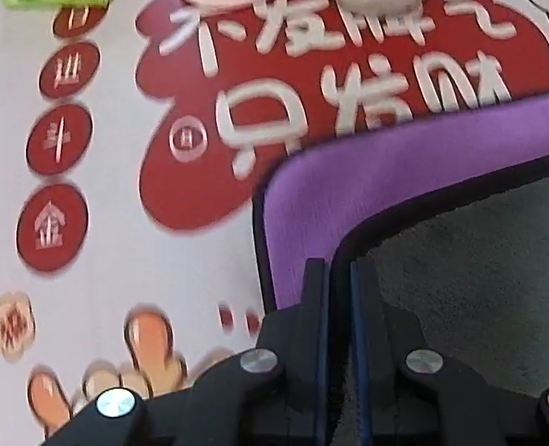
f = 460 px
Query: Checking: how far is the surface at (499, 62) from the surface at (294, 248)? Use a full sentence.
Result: The 3D distance between the surface at (499, 62) and the surface at (294, 248) comes to 212 millimetres.
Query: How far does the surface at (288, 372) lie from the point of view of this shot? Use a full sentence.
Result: The camera is separated from the surface at (288, 372) by 84 millimetres.
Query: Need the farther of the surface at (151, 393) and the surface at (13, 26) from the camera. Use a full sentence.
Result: Out of the surface at (151, 393) and the surface at (13, 26), the one further from the camera is the surface at (13, 26).
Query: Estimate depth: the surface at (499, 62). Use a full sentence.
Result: The range from the camera to the surface at (499, 62) is 298 millimetres.
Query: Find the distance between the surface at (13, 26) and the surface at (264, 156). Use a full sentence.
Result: Going straight from the surface at (13, 26) to the surface at (264, 156) covers 294 millimetres.
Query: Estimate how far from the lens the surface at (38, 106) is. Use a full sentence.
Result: The distance between the lens and the surface at (38, 106) is 310 millimetres.
